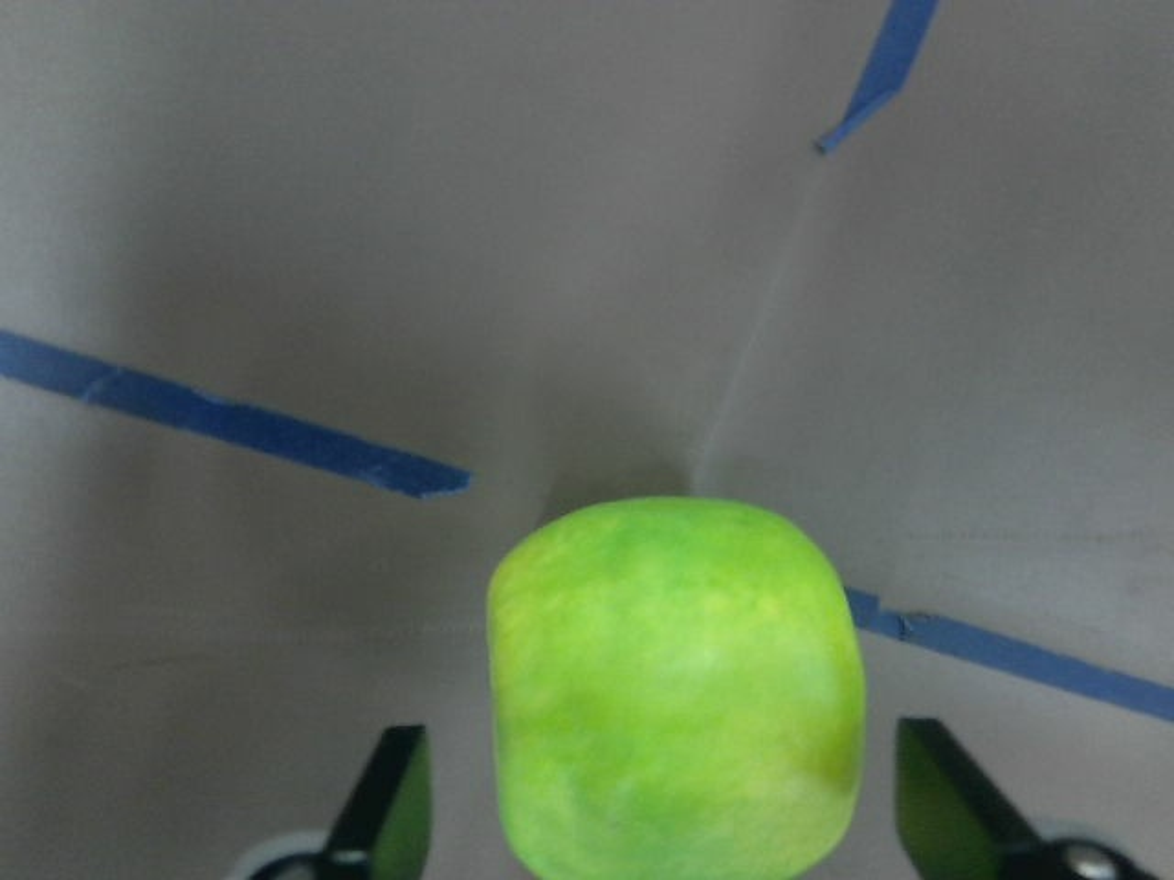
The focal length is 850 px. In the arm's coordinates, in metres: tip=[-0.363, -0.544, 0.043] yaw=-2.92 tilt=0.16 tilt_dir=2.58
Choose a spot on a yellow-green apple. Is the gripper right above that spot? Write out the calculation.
Yellow-green apple: pixel (675, 715)
Going straight down, the gripper lands at: (658, 748)
Error right in the image ≈ 0.001 m
Error up in the image ≈ 0.014 m
Image right, in the arm's axes = (cos(yaw), sin(yaw)) = (cos(-2.92), sin(-2.92)) = (-0.976, -0.220)
Image up, in the arm's axes = (-sin(yaw), cos(yaw)) = (0.220, -0.976)
Move = error right × image right + error up × image up = 0.001 × (-0.976, -0.220) + 0.014 × (0.220, -0.976) = (0.002, -0.014) m
Goal = tip + move = (-0.363, -0.544) + (0.002, -0.014) = (-0.361, -0.558) m
Length of the move = √(0.002² + (-0.014)²) = 0.014 m
Lined up (within 0.02 m)? 0.014 < 0.02, so yes
